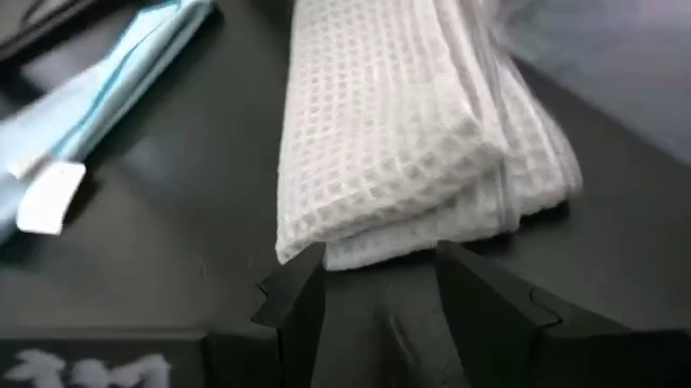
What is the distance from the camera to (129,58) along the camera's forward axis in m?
0.29

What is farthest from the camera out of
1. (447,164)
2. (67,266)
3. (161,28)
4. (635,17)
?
(161,28)

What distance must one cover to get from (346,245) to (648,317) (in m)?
0.10

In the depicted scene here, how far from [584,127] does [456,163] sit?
0.223ft

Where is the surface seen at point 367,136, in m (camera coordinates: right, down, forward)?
(0.008, -0.023, 0.138)

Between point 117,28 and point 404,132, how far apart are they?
0.42 metres

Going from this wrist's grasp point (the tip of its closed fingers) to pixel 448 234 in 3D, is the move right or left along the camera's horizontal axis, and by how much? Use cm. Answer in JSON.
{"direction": "right", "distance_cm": 2.6}

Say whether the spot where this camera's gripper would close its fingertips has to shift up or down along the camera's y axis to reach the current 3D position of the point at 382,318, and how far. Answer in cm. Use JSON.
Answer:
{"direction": "down", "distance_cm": 2.7}

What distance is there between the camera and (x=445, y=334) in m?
0.12

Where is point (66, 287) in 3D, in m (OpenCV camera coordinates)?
(-0.162, 0.053, 0.199)

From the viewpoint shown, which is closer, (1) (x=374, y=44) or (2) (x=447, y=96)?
(2) (x=447, y=96)

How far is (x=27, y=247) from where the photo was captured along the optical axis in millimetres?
234

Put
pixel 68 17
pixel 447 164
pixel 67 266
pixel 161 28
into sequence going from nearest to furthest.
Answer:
pixel 447 164, pixel 67 266, pixel 161 28, pixel 68 17

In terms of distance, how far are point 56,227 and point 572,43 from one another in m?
0.32

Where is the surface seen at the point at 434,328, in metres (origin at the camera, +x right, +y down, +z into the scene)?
(0.031, 0.047, 0.122)

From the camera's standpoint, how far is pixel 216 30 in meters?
0.30

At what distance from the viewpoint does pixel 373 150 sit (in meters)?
0.13

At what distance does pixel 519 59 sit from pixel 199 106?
0.21m

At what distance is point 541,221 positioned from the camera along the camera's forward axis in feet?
0.42

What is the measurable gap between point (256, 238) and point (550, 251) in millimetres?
124

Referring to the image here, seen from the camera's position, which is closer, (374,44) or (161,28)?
(374,44)

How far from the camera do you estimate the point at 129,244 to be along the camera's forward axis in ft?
0.66

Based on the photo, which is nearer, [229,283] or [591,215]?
[591,215]

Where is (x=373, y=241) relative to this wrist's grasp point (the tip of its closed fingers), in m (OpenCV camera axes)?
(0.000, -0.001, 0.024)

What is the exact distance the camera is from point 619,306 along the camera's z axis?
0.348ft

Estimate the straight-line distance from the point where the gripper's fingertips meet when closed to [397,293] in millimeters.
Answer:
31

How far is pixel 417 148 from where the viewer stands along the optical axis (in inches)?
4.67
